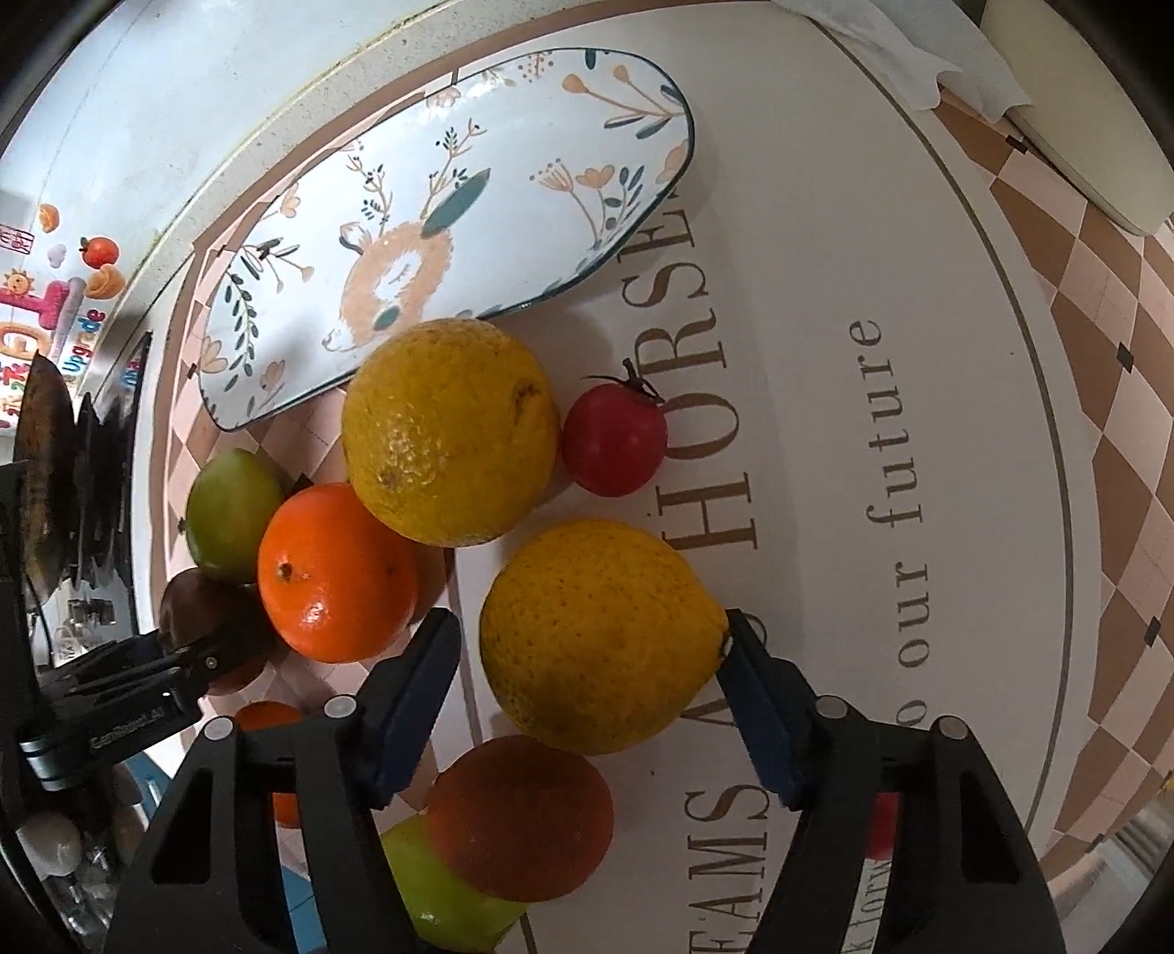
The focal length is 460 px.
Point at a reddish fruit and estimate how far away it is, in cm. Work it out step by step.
Position in the image: (613, 432)
Edges: (569, 474), (662, 401)
Apparent span = sqrt((662 - 569)**2 + (474 - 401)**2) = 118 px
Actual span ~ 3.2 cm
Distance = focal length * actual span / apparent span = 460 * 3.2 / 118 = 12.5 cm
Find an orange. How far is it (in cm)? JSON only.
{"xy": [336, 577], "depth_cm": 11.8}
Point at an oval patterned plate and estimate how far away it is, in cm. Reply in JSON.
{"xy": [486, 197], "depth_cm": 15.5}
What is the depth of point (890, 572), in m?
0.112
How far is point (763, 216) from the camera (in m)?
0.130
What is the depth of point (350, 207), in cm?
18.3
